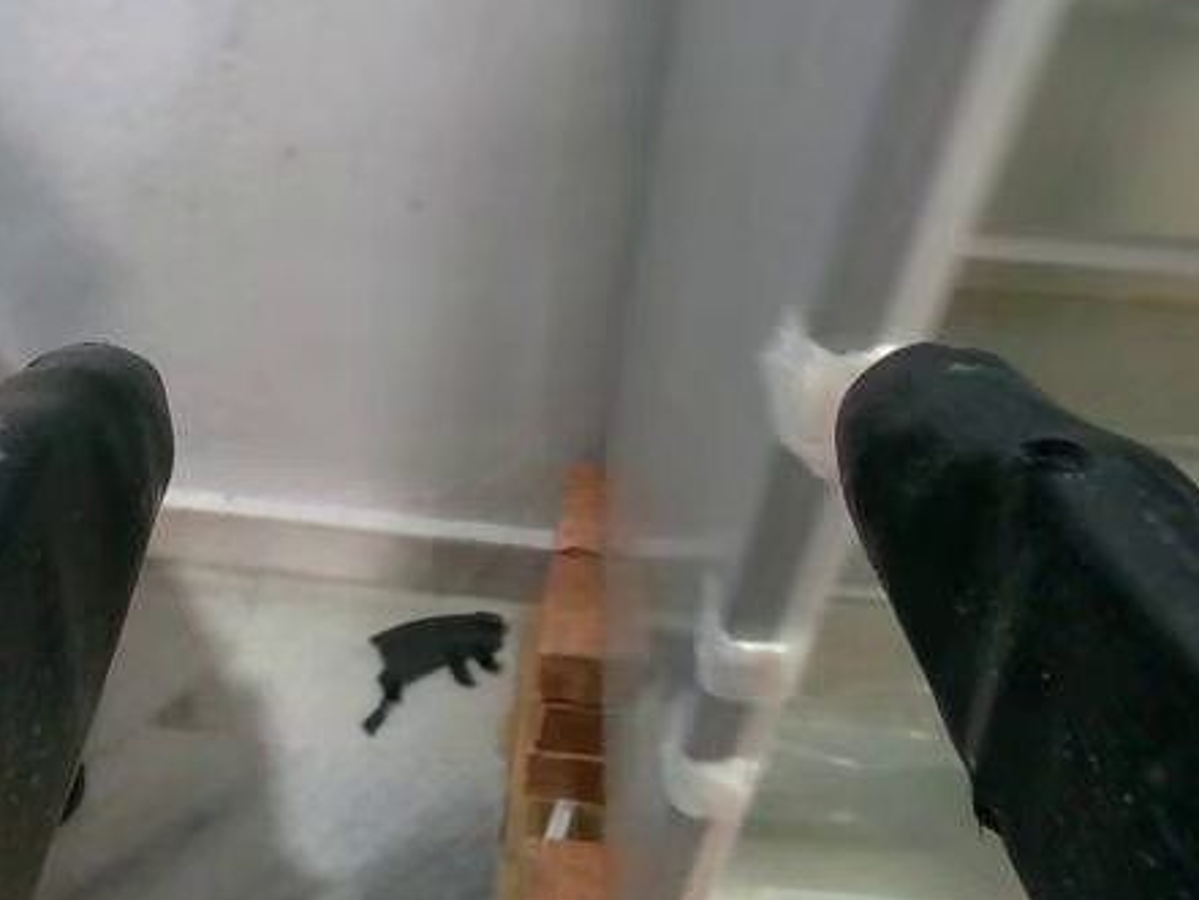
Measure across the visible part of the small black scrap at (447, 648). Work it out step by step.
Physical size ≈ 12.4 cm
Edge pixels: (380, 680), (503, 622)
Size in pixels = √((503 − 380)² + (680 − 622)²) = 136 px
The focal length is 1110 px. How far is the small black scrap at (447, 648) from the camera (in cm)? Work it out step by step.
Depth = focal length × physical size ÷ size in pixels = 1110 × 12.4 ÷ 136 = 101.2 cm
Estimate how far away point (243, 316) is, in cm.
87.0
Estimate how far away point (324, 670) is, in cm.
96.5
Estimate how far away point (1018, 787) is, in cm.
7.4
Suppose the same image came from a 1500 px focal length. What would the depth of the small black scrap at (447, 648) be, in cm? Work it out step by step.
Depth = focal length × physical size ÷ size in pixels = 1500 × 12.4 ÷ 136 = 136.8 cm
